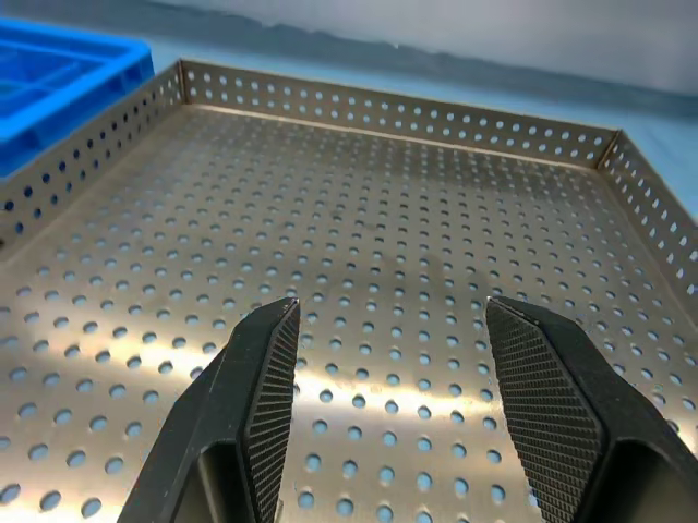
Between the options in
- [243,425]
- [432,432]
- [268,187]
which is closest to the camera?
[243,425]

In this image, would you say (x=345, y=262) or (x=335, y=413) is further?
(x=345, y=262)

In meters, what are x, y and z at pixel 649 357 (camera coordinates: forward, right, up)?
(0.257, 0.187, -0.062)

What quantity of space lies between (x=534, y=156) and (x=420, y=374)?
0.32 meters

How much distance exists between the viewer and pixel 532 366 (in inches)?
3.16

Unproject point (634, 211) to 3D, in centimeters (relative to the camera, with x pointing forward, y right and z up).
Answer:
(36.6, 25.2, 3.8)

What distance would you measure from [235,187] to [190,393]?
28.7cm

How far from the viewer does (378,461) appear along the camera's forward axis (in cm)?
19.0

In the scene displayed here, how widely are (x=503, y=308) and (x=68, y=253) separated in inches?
10.28

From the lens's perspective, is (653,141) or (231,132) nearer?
(231,132)

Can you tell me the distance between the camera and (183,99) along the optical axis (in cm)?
43.4

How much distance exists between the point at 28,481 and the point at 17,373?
0.179 ft

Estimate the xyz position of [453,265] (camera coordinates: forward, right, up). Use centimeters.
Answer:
(30.4, 7.9, -0.6)

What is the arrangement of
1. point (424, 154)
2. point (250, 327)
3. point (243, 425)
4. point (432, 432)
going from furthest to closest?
point (424, 154) > point (432, 432) > point (250, 327) > point (243, 425)

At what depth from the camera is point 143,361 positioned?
0.698ft

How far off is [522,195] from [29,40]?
0.45 m

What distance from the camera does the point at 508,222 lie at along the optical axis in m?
0.35

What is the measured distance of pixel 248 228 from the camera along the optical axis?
30.2 cm

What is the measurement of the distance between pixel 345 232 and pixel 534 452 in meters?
0.24

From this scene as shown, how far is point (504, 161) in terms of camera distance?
0.44 m

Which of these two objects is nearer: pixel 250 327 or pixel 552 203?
pixel 250 327

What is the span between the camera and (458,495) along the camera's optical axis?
0.18 meters

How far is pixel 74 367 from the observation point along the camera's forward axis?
0.21 metres
